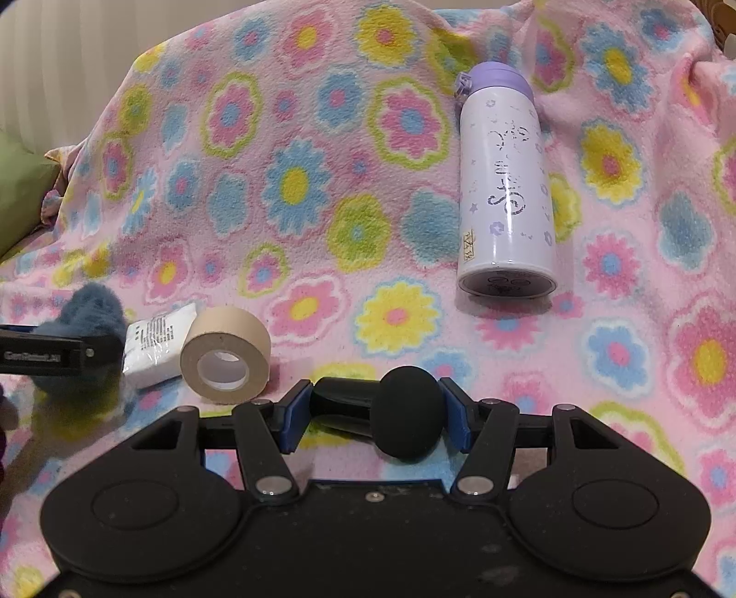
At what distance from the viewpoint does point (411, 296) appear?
22.7cm

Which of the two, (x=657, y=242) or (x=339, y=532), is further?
(x=657, y=242)

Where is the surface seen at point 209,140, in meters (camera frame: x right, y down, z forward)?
(-0.153, -0.148, 0.261)

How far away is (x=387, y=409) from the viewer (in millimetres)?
115

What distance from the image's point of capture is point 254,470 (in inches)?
2.36

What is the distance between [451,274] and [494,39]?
0.223 m

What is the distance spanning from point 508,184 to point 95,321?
0.926 ft

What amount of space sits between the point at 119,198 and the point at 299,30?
26.7 centimetres

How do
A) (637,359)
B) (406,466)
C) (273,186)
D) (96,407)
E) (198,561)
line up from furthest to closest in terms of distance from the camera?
1. (273,186)
2. (96,407)
3. (637,359)
4. (406,466)
5. (198,561)

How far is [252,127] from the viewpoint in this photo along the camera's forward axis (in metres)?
0.253

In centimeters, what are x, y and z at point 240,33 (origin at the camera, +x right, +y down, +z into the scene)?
(-12.9, -25.3, 22.9)

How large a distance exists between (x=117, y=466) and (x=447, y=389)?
105mm

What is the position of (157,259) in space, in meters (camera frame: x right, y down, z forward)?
(-0.219, -0.044, 0.290)

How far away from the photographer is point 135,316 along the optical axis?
9.97 inches

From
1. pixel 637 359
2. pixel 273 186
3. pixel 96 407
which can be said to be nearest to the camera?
pixel 637 359

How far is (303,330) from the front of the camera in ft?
0.709

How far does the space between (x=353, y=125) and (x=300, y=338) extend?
161mm

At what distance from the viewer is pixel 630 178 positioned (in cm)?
18.7

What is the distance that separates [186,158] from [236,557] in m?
0.330

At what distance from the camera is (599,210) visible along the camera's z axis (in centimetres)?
20.1

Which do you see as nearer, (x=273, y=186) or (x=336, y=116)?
(x=336, y=116)

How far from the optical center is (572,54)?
0.178 m

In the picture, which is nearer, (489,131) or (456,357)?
(456,357)
